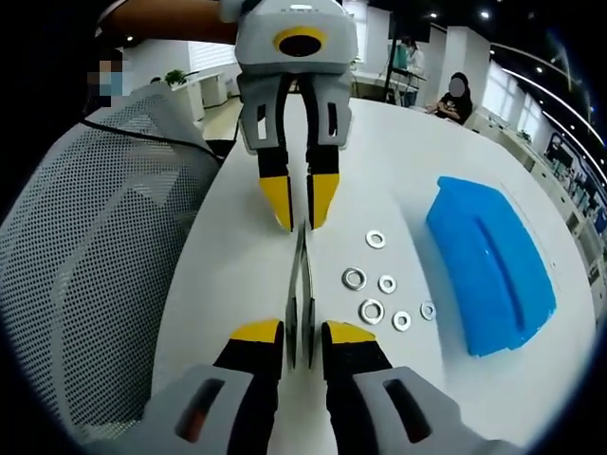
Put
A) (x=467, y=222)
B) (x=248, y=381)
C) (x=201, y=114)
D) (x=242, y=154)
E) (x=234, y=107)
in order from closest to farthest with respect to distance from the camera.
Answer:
(x=248, y=381), (x=467, y=222), (x=242, y=154), (x=201, y=114), (x=234, y=107)

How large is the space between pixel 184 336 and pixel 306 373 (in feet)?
0.290

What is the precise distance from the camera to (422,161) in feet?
0.940

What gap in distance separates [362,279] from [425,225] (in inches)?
4.07

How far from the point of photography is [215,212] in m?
0.190

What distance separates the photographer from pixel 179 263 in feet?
0.491

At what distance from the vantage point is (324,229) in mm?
180

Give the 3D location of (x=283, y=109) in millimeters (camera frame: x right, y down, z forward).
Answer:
(-17, -93, 131)

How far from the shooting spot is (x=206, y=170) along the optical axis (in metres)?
0.230

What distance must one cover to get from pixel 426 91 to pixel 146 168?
477.6 cm

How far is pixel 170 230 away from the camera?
7.01 inches

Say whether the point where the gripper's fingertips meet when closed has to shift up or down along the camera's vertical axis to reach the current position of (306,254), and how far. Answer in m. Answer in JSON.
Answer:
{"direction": "up", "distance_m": 0.044}

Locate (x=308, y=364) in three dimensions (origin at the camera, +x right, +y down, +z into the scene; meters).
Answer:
(0.002, 0.083, 0.107)

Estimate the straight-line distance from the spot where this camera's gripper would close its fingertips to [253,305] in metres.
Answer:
0.042

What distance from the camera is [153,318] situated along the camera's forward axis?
14.7 cm

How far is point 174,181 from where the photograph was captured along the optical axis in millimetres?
185

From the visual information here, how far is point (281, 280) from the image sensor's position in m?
0.146

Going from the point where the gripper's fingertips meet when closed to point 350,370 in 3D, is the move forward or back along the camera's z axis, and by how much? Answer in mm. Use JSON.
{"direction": "back", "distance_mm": 64}

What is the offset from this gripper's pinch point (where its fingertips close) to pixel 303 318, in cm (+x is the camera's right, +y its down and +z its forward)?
(-0.5, -0.4, 0.2)

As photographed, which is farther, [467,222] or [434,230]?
[434,230]

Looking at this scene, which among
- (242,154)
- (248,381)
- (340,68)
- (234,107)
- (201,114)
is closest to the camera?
(248,381)

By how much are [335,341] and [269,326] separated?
3.5 centimetres

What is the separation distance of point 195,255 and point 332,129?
0.498 ft

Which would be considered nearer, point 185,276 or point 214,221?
point 185,276

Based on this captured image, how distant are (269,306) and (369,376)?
0.091 m

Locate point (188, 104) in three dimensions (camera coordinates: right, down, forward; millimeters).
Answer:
(-1864, -2028, 2307)
